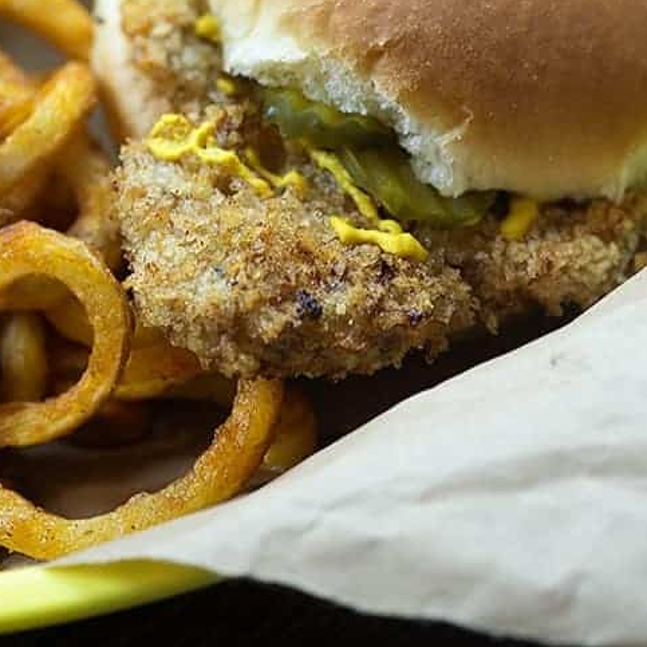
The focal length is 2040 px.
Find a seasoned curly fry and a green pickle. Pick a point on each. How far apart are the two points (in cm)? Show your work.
Seasoned curly fry: pixel (122, 521), depth ≈ 38.1 cm
Green pickle: pixel (370, 160), depth ≈ 40.6 cm
Difference in the image plane ≈ 8.1 cm
Depth difference = 40.6 - 38.1 = 2.5 cm
Distance = sqrt(difference in the image plane^2 + depth difference^2) = sqrt(8.1^2 + 2.5^2) = 8.5 cm
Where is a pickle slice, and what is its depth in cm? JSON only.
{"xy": [410, 189], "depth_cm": 40.4}
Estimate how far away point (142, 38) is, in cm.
42.8
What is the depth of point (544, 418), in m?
0.354
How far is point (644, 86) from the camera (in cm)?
40.7
